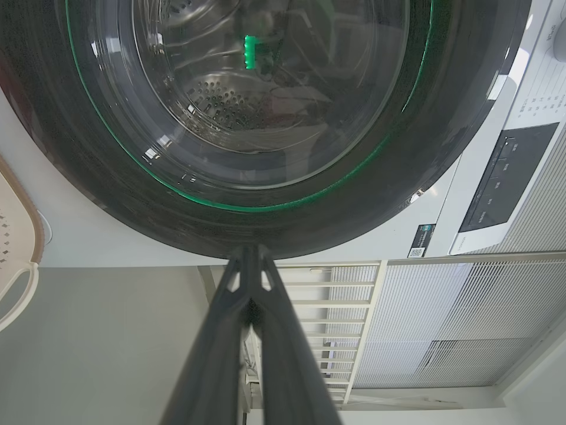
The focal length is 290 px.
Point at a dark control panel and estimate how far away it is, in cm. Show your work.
Location: (509, 177)
Endpoints: (479, 229), (531, 126)
Size in the image = sqrt((531 - 479)^2 + (229 - 126)^2) = 115 px
Actual size ≈ 15.6 cm
Depth = focal length * actual size / size in the image = 290 * 15.6 / 115 = 39.3 cm
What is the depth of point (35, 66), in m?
0.27
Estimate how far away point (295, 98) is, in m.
0.35
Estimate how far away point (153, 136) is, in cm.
35.3
